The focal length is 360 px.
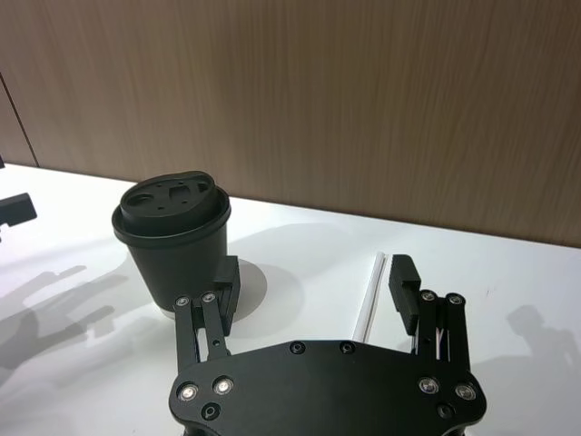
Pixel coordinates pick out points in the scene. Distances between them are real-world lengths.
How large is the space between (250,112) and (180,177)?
0.521ft

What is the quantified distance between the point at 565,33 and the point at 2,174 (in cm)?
85.4

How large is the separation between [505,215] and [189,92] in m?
0.391

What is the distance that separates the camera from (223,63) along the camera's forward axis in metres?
0.403

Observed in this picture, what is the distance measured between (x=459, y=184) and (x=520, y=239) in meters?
0.092

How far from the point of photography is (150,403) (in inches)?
9.68

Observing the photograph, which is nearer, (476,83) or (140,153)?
(476,83)

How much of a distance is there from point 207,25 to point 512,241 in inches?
16.13

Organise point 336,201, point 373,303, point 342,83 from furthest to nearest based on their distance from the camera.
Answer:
point 336,201
point 342,83
point 373,303

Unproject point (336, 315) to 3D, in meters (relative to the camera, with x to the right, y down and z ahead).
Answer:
(0.039, 0.086, 0.314)

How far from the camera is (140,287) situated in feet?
1.148

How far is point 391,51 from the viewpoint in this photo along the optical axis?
1.125ft

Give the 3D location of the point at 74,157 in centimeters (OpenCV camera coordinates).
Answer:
(-37.5, -10.4, 61.0)

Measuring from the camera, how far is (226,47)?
0.394 metres

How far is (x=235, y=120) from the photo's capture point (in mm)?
433

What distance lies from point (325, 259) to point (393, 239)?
0.086 meters

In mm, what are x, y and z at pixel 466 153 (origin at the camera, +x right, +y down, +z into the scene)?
(179, -66, 366)

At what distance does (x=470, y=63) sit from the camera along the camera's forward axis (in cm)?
32.7

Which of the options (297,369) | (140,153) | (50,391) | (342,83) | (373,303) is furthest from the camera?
(140,153)

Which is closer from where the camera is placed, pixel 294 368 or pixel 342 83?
pixel 294 368

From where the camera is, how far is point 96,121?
0.525m

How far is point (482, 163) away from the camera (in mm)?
365

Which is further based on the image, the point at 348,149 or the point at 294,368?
the point at 348,149
